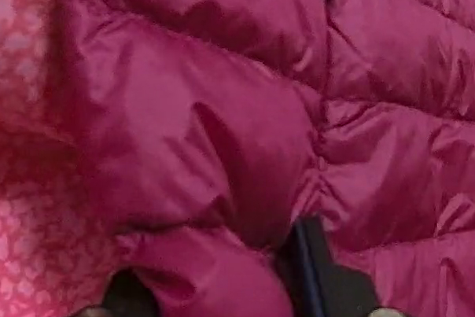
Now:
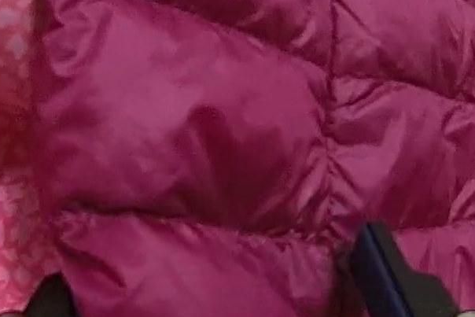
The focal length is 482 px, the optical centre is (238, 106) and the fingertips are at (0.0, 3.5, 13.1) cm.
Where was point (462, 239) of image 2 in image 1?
[447, 251]
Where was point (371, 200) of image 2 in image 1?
[359, 216]
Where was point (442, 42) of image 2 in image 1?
[431, 62]
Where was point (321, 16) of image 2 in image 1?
[318, 41]
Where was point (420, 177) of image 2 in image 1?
[407, 193]
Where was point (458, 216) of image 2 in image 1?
[444, 230]
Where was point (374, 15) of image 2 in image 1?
[366, 39]
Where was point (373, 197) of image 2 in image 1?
[361, 213]
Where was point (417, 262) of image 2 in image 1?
[401, 272]
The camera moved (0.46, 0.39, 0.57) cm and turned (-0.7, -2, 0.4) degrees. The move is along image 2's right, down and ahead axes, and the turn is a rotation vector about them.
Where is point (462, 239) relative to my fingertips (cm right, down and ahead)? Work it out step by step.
Match in image 1: (447, 251)
Lens distortion: too large to triangulate
Estimated depth ≈ 15.4 cm
Right of the camera ≈ 7.9 cm
Down from the camera ≈ 4.7 cm
Offset = (right, down, depth) - fingertips = (7.9, 4.7, 15.4) - (0.0, 3.5, 13.1) = (7.9, 1.2, 2.3) cm
Between the fingers? no
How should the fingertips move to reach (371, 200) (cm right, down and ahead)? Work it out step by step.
Match in image 1: (359, 216)
Lens distortion: small
Without the rotation = (359, 216) rotated by (0.7, 2, -0.4) degrees = (377, 210)
Shift in y = 210 - 200 = 10 px
Pixels from centre = 210 - 106 = 104 px
Depth = (focal length * move down - pixels from centre * move ahead) / shift = (482 * 0.39 - 104 * 0.57) / 10 = (187.98 - 59.28) / 10 = 128.7 / 10 = 12.9 cm
Right of the camera ≈ 3.7 cm
Down from the camera ≈ 2.6 cm
Offset = (right, down, depth) - fingertips = (3.7, 2.6, 12.9) - (0.0, 3.5, 13.1) = (3.7, -0.9, -0.2) cm
Between the fingers? maybe
